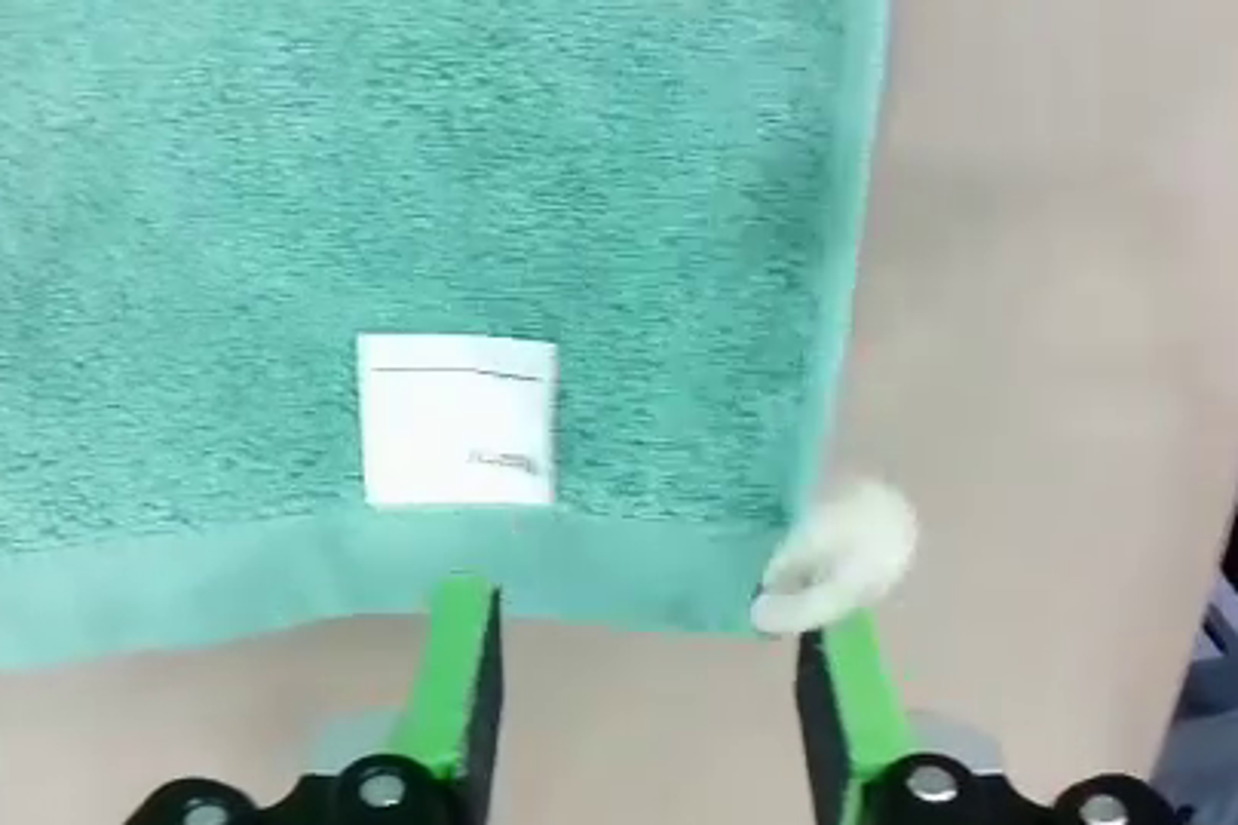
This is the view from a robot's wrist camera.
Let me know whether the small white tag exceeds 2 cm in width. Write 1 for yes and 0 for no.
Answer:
1
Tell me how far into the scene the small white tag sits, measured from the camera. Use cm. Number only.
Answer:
18.4
